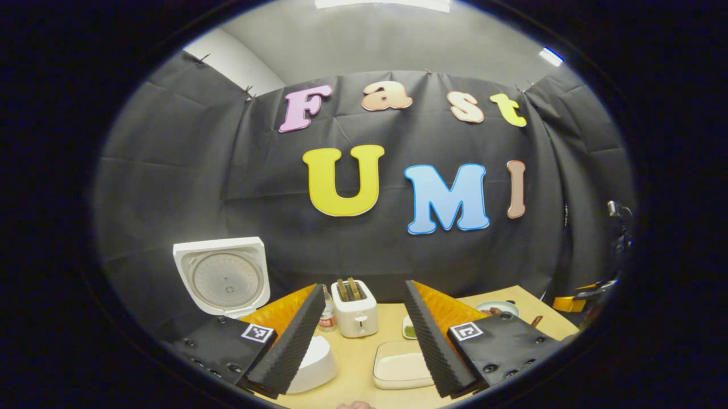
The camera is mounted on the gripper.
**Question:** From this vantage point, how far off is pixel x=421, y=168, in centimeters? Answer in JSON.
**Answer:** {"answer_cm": 74.7}

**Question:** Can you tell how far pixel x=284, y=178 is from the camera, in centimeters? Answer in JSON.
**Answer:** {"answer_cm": 79.8}

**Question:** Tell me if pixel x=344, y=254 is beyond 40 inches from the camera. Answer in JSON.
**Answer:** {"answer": false}

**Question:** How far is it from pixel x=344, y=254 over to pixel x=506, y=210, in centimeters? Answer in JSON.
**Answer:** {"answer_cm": 81.7}

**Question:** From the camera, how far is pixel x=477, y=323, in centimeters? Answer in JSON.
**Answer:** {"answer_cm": 6.0}

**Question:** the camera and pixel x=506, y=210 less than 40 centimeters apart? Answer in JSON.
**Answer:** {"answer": false}

